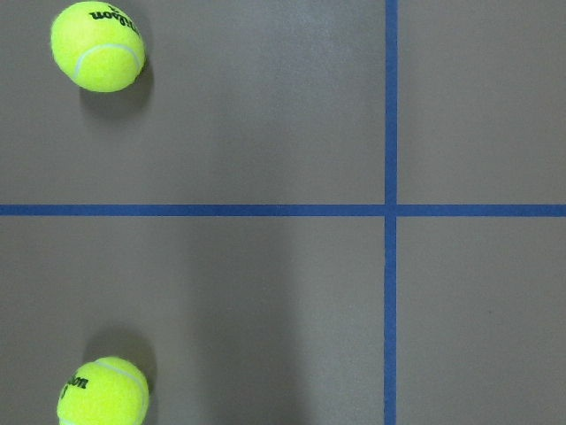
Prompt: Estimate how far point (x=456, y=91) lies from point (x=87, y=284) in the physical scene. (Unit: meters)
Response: Around 0.365 m

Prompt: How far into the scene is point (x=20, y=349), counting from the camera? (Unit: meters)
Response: Around 0.375 m

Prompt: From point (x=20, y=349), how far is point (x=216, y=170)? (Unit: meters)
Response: Around 0.246 m

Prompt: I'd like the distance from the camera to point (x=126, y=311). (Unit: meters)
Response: Around 0.367 m

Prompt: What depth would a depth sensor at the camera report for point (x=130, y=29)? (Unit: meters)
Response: Around 0.323 m

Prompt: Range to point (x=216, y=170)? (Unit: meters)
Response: Around 0.360 m

